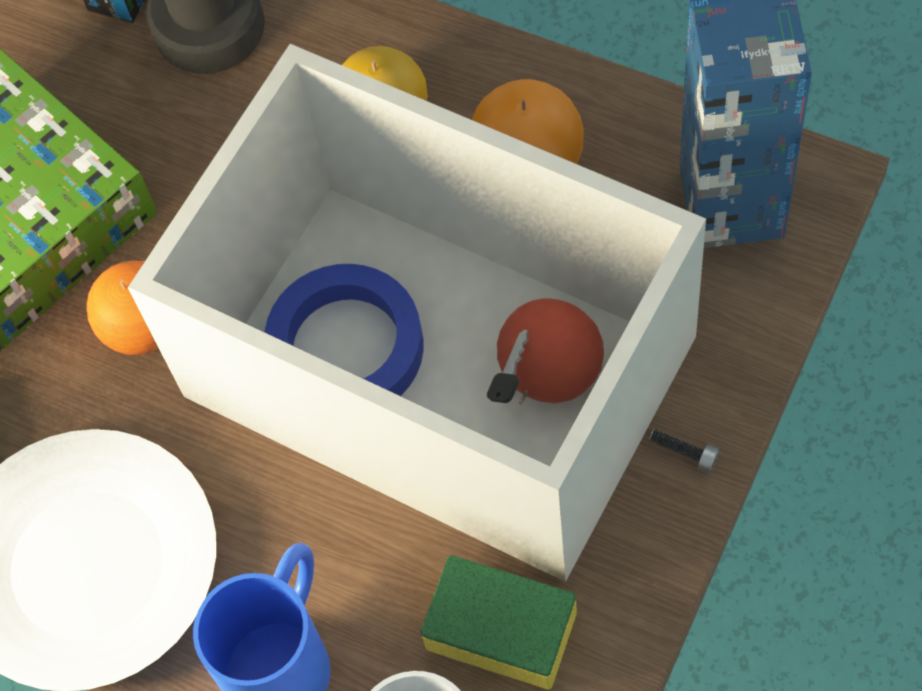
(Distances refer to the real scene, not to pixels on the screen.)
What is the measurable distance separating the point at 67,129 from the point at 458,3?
126.6 cm

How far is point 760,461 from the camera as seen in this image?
1300 millimetres

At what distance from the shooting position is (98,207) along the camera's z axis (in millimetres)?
1342

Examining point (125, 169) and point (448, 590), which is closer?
point (448, 590)

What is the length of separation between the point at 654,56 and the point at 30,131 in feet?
4.22

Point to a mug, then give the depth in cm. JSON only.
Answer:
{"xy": [263, 631], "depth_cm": 126.0}

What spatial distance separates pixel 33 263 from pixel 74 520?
7.10 inches

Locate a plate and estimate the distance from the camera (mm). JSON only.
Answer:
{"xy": [97, 558], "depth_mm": 1290}

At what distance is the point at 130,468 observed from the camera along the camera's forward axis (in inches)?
51.47

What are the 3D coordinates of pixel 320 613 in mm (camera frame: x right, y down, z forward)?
(-93, 178, 1266)

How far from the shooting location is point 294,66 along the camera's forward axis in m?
1.25

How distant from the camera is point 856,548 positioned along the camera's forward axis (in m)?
2.20

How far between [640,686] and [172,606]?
31.1 cm

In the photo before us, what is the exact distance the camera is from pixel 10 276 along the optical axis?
132.2cm

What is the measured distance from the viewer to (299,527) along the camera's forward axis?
129.4 cm

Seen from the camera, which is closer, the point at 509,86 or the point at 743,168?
the point at 743,168

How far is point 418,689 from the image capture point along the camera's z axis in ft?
3.79

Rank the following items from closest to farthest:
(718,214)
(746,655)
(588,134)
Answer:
1. (718,214)
2. (588,134)
3. (746,655)

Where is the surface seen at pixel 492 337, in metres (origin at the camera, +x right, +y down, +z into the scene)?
(0.022, -0.006, 1.340)
